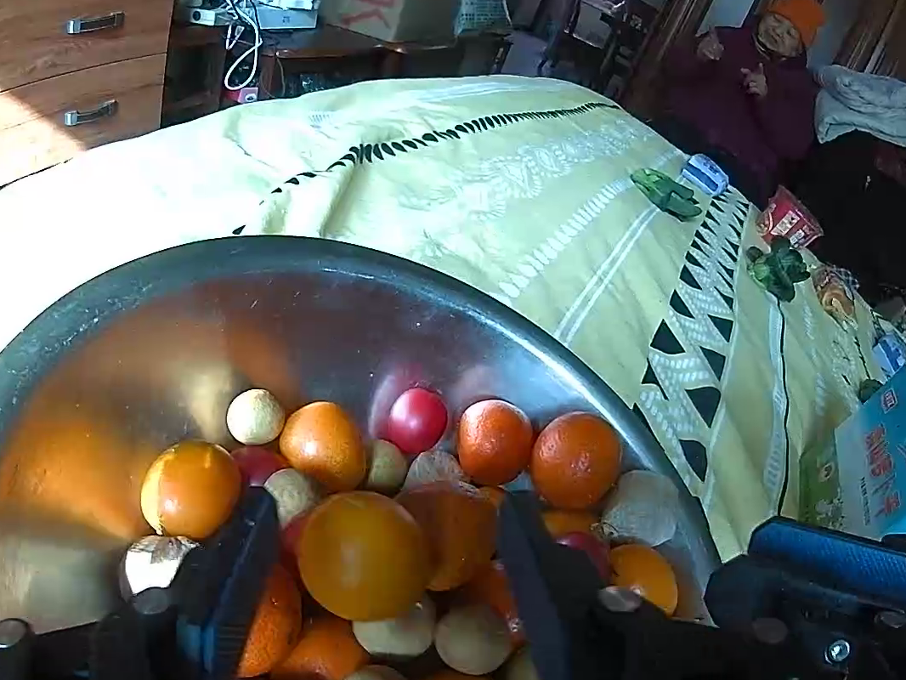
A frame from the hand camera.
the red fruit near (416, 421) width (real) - 2.6 centimetres.
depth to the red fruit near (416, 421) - 23.6 centimetres.
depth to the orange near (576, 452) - 20.6 centimetres.
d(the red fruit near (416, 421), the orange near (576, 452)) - 7.2 centimetres.
